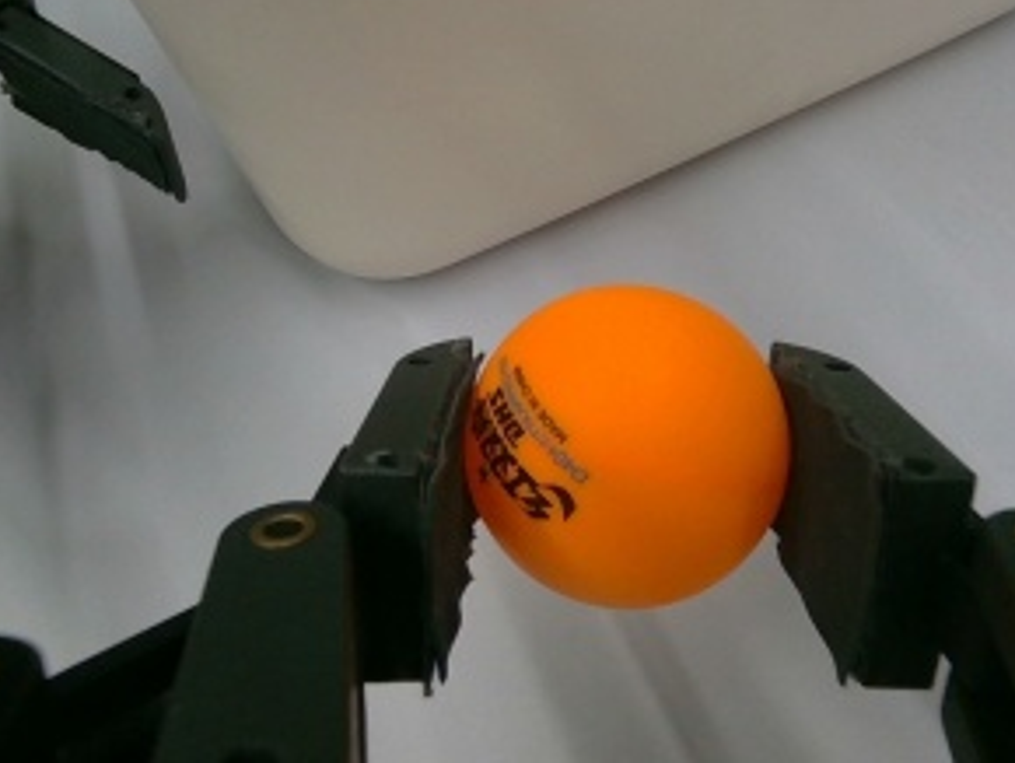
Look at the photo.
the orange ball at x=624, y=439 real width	1.3 inches
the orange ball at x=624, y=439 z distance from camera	2.6 inches
